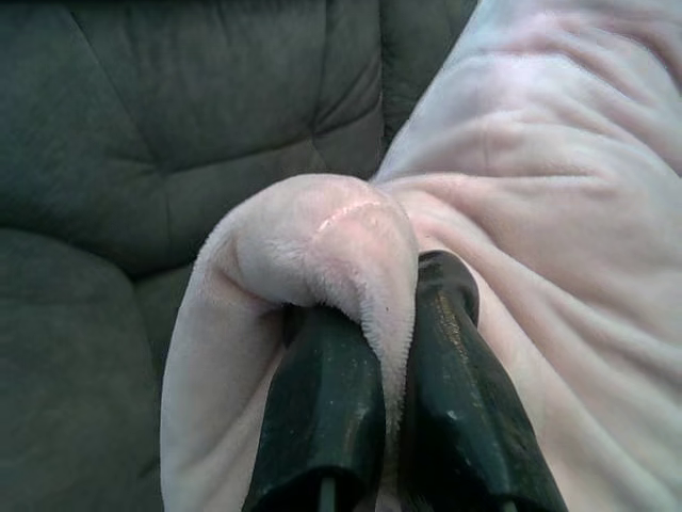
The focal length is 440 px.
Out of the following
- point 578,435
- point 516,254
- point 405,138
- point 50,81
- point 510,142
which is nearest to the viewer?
point 578,435

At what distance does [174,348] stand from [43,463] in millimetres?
288

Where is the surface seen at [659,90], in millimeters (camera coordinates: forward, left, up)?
(161, -118, 61)

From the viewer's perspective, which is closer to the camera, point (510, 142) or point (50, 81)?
point (510, 142)

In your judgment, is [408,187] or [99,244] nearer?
[408,187]

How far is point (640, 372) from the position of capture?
10.4cm

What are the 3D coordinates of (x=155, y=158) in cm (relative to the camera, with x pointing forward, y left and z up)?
(52.6, 23.3, 11.4)

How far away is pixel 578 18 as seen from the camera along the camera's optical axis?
17.9 centimetres

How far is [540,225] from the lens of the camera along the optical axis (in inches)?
4.73

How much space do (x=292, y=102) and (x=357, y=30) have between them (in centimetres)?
15.8

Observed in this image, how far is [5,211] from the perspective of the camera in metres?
0.460

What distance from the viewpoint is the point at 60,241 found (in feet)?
1.629

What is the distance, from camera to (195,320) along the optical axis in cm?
9.7

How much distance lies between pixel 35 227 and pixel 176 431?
490mm

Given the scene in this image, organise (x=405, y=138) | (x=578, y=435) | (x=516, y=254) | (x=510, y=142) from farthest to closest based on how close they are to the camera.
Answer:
(x=405, y=138) > (x=510, y=142) > (x=516, y=254) > (x=578, y=435)

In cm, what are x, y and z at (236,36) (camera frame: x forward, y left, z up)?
(54.2, 13.8, 27.1)

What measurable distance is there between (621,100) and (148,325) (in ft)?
1.708

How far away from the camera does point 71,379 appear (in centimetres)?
36.4

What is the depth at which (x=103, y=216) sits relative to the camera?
1.665 feet

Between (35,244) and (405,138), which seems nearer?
(405,138)

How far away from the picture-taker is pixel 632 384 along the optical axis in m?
0.103

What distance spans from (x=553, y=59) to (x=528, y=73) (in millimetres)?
15
